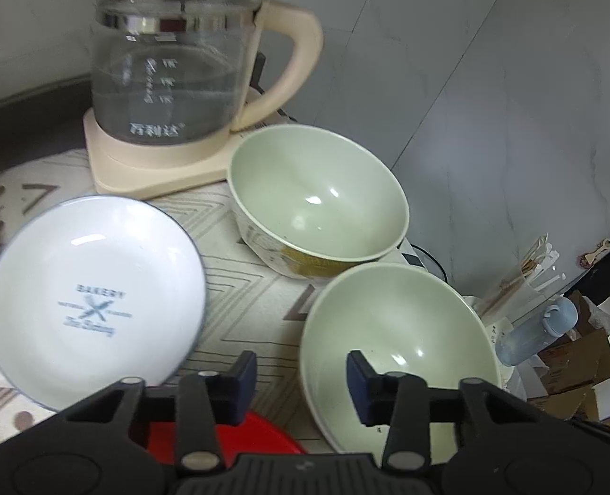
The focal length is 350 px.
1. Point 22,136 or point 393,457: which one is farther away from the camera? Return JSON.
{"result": "point 22,136"}
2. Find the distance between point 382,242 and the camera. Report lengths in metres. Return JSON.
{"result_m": 0.276}
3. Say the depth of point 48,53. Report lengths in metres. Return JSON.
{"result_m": 0.269}
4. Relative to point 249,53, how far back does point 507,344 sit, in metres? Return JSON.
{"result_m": 0.346}
